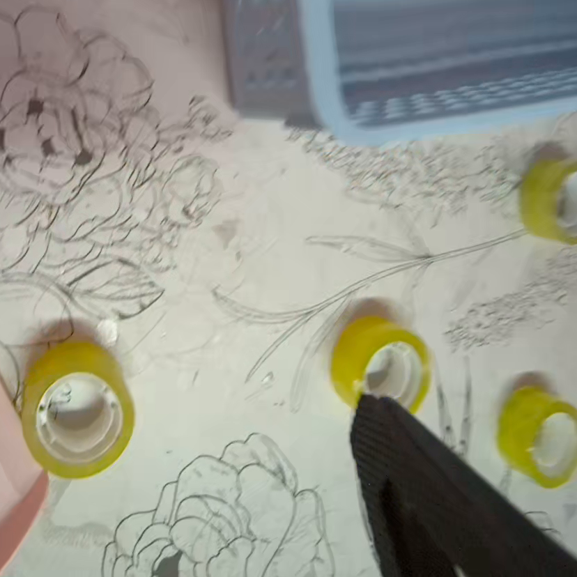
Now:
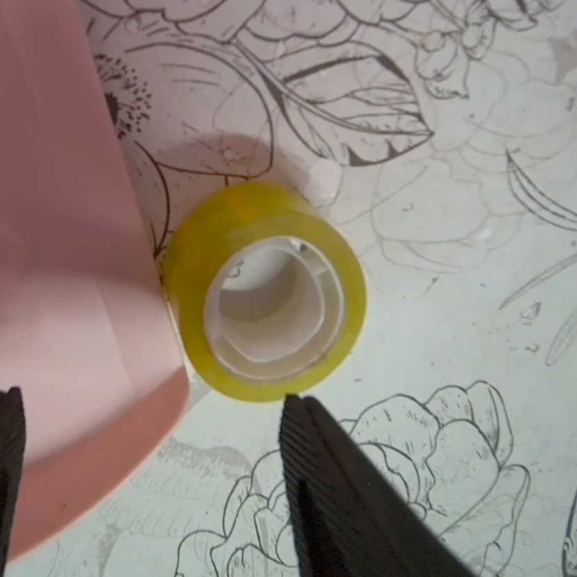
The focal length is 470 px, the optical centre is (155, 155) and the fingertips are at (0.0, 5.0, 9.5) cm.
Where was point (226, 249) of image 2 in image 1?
[46, 388]
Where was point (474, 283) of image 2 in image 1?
[222, 370]
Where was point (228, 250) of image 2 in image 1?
[47, 388]
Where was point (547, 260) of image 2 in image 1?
[264, 345]
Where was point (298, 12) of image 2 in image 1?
[66, 249]
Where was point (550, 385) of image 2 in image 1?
[303, 425]
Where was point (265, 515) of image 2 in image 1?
[133, 571]
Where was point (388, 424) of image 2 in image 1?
[200, 479]
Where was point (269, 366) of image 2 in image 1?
[88, 453]
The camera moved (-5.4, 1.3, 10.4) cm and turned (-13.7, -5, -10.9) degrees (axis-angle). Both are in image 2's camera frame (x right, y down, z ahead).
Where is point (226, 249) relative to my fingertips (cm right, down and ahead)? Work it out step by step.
Match in image 1: (46, 388)
Lens distortion: small
With the camera's turn undone = (46, 388) rotated by (13.7, 5, 10.9) degrees = (67, 240)
Parallax in x = 67 − 226 = -159 px
Pixels from centre = 67 − 155 = -88 px
Depth = (focal length × move right − pixels from centre × move ahead) ÷ parallax = (470 × (-5.4) − (-88) × 10.4) ÷ (-159) = (-2538 − (-915.2)) ÷ (-159) = -1622.8 ÷ (-159) = 10.2 cm
Right of the camera = (x − centre x) × depth ÷ focal length = (226 − 155) × 10.2 ÷ 470 = 1.5 cm
Down from the camera = (y − centre y) × depth ÷ focal length = (249 − 155) × 10.2 ÷ 470 = 2.0 cm
From the fingertips = (right, down, depth) − fingertips = (1.5, 2.0, 10.2) − (0.0, 5.0, 9.5) = (1.5, -3.0, 0.7) cm
Between the fingers? no
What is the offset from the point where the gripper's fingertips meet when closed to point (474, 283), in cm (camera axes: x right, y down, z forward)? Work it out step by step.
Match in image 1: (222, 370)
Lens distortion: small
With the camera's turn undone = (222, 370) rotated by (13.7, 5, 10.9) degrees = (228, 259)
Parallax in x = 228 − 474 = -246 px
Pixels from centre = 228 − 155 = 73 px
Depth = (focal length × move right − pixels from centre × move ahead) ÷ parallax = (470 × (-5.4) − 73 × 10.4) ÷ (-246) = (-2538 − 759.2) ÷ (-246) = -3297.2 ÷ (-246) = 13.4 cm
Right of the camera ≈ 9.1 cm
Down from the camera ≈ 3.4 cm
From the fingertips = (right, down, depth) − fingertips = (9.1, 3.4, 13.4) − (0.0, 5.0, 9.5) = (9.1, -1.6, 3.9) cm
Between the fingers? no
